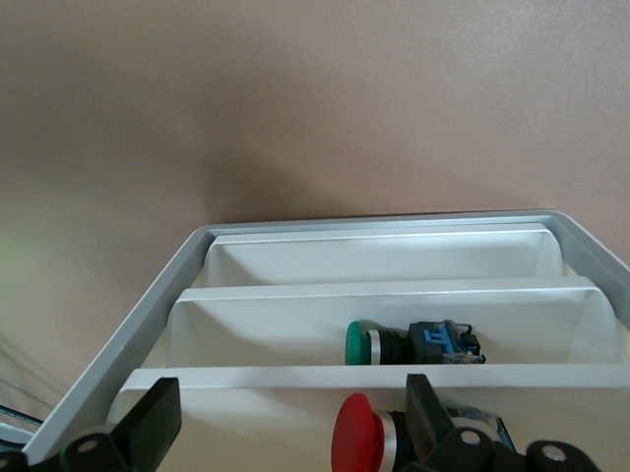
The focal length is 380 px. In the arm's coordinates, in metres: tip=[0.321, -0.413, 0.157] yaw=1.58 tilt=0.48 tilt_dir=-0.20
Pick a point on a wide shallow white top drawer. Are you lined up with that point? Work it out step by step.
Wide shallow white top drawer: pixel (325, 388)
Where the gripper would land: (294, 384)
Offset right in the image ≈ 0.014 m
Offset up in the image ≈ 0.000 m
Image right, in the arm's axes = (cos(yaw), sin(yaw)) = (cos(1.58), sin(1.58)) = (-0.009, 1.000)
Image up, in the arm's axes = (-sin(yaw), cos(yaw)) = (-1.000, -0.009)
Move = offset right × image right + offset up × image up = 0.014 × (-0.009, 1.000) + 0.000 × (-1.000, -0.009) = (0.000, 0.014) m
Goal = tip + move = (0.321, -0.413) + (0.000, 0.014) = (0.321, -0.399) m
Length of the move = √(0.000² + 0.014²) = 0.014 m
Lined up (within 0.02 m)? 0.014 < 0.02, so yes
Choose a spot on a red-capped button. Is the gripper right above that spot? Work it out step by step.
Red-capped button: pixel (355, 433)
Where the gripper would land: (294, 384)
Offset right in the image ≈ 0.027 m
Offset up in the image ≈ -0.008 m
Image right, in the arm's axes = (cos(yaw), sin(yaw)) = (cos(1.58), sin(1.58)) = (-0.009, 1.000)
Image up, in the arm's axes = (-sin(yaw), cos(yaw)) = (-1.000, -0.009)
Move = offset right × image right + offset up × image up = 0.027 × (-0.009, 1.000) + (-0.008) × (-1.000, -0.009) = (0.008, 0.027) m
Goal = tip + move = (0.321, -0.413) + (0.008, 0.027) = (0.329, -0.386) m
Length of the move = √(0.008² + 0.027²) = 0.028 m
Lined up (within 0.02 m)? 0.028 ≥ 0.02, so no
